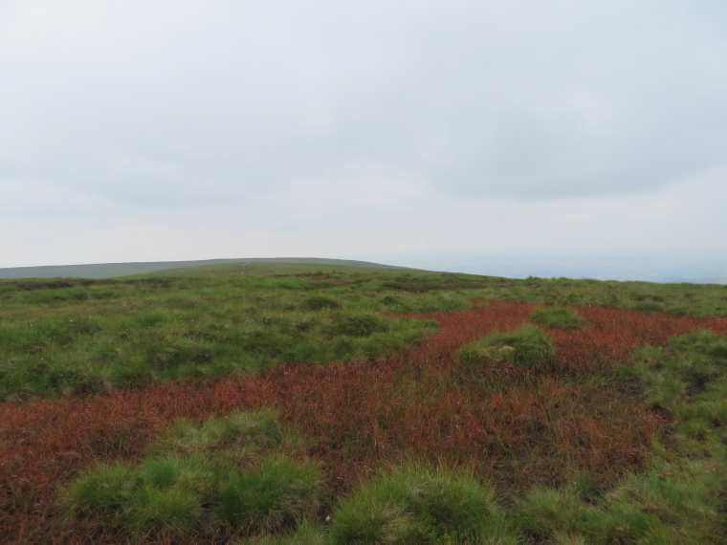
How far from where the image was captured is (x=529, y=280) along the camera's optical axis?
3055cm

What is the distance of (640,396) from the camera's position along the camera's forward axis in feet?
22.6

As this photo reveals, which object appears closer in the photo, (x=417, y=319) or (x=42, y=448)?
(x=42, y=448)

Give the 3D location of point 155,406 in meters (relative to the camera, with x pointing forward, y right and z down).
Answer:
(6.46, -3.71, 2.39)

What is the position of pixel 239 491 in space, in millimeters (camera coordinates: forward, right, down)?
(4066, -1390, 2463)

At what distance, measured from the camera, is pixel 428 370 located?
8.11 m

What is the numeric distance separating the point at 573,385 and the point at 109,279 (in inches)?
1628

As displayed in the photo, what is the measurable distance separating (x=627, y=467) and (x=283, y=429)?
191 inches

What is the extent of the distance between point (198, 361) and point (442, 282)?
26.1 meters

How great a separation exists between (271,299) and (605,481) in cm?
1527

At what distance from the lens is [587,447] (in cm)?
530

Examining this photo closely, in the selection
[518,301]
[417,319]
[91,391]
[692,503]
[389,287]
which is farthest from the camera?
[389,287]

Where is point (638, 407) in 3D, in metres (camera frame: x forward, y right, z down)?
(6.36, 4.83, 2.38)

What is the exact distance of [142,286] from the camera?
28.6m

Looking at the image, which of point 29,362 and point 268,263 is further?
point 268,263

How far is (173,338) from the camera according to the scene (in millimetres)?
9617

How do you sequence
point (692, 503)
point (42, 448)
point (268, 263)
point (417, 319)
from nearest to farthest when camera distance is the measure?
point (692, 503) < point (42, 448) < point (417, 319) < point (268, 263)

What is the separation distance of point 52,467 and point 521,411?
6.83 metres

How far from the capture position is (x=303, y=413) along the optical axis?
629 cm

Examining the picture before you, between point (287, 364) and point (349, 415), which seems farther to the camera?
point (287, 364)

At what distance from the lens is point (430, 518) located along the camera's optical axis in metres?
3.66

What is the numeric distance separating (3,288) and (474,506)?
35.0 meters

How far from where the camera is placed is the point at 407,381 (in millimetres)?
7555
